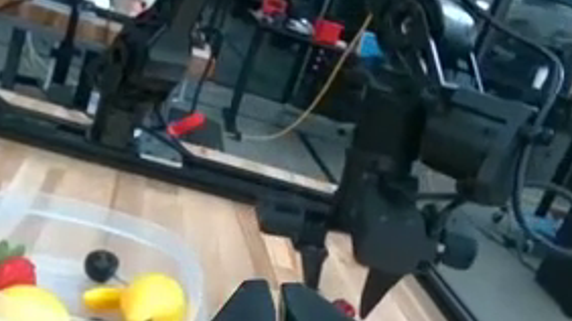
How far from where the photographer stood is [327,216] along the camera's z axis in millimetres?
554

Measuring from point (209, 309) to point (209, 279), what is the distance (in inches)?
2.12

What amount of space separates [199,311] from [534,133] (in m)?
0.264

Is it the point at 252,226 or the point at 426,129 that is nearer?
the point at 426,129

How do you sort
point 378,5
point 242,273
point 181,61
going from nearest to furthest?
point 378,5 < point 242,273 < point 181,61

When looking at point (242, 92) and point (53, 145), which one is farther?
point (242, 92)

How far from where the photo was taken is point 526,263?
390.2 centimetres

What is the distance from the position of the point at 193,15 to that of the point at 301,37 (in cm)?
333.6

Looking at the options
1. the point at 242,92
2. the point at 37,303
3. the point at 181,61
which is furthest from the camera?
the point at 242,92

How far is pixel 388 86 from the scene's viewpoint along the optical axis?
0.521 meters

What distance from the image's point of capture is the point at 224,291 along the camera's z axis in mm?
567

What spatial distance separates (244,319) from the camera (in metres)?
0.088

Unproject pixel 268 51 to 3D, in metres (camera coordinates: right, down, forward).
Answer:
(-0.115, -0.660, 4.105)

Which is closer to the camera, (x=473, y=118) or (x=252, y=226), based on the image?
(x=473, y=118)

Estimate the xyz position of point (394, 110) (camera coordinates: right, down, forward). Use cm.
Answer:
(8.0, -3.7, 51.0)

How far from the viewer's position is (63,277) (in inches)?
19.11

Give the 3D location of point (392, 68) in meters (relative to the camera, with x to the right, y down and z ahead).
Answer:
(0.080, -0.070, 0.522)

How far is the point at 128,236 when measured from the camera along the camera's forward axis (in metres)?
0.503

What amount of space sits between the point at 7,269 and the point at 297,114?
12.914ft

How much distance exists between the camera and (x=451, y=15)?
496mm

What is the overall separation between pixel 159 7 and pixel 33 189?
232mm

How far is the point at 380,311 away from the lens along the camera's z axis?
2.097ft

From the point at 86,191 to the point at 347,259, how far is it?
0.963 feet
